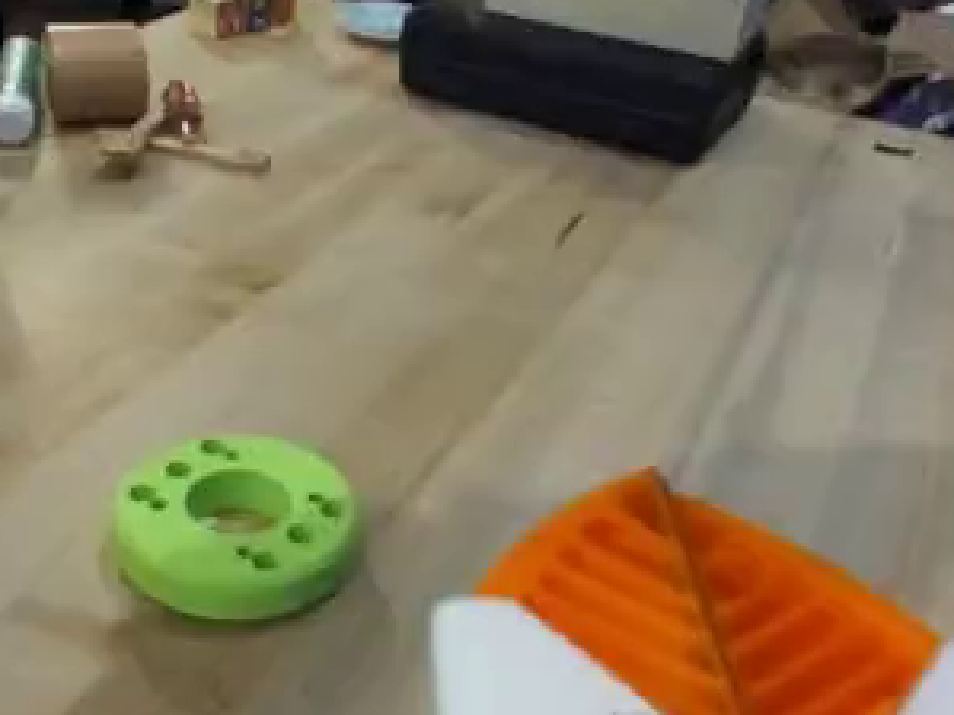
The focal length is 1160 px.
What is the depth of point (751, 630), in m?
0.14
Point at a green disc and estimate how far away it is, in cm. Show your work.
Location: (234, 505)
Edge pixels: (116, 529), (358, 529)
Span in the image = 358 - 116 = 242 px
True span ≈ 8.5 cm
Depth = focal length · true span / span in the image = 1160 · 8.5 / 242 = 40.7 cm
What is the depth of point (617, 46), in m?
0.80
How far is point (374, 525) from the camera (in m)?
0.45
